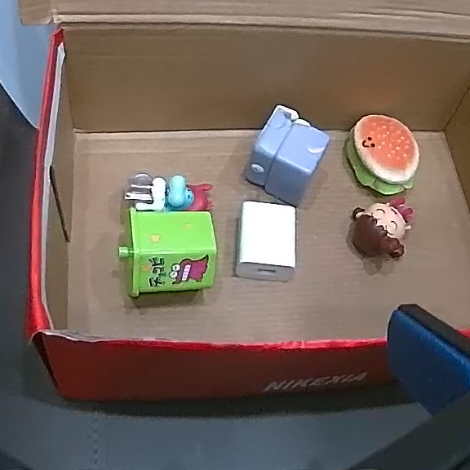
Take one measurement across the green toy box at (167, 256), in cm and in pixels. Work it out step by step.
Actual size: about 5.1 cm
Edges: (167, 210), (167, 293)
Size in the image = 293 - 210 = 83 px
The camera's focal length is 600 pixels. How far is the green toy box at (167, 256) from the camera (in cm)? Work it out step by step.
Distance from the camera = focal length * actual size / size in the image = 600 * 5.1 / 83 = 36.9 cm
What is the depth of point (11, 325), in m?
0.355
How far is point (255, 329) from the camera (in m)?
0.382
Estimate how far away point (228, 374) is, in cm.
30.5
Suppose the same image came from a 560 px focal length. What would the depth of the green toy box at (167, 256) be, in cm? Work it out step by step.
Distance from the camera = focal length * actual size / size in the image = 560 * 5.1 / 83 = 34.4 cm
